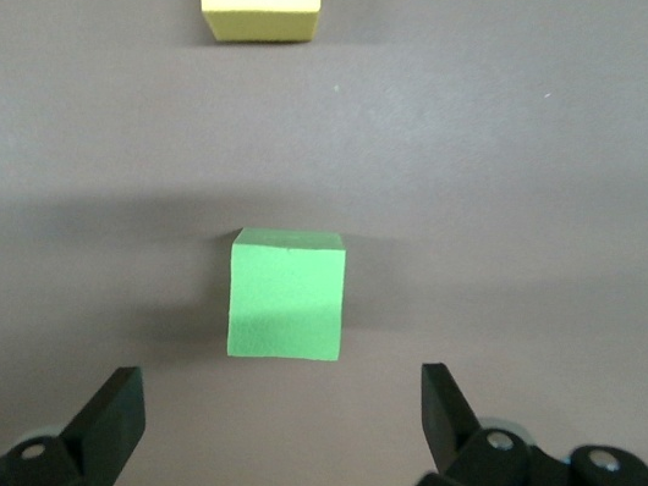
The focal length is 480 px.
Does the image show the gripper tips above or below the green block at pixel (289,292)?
below
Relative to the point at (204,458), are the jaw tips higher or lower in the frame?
higher
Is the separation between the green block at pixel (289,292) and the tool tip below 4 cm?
no
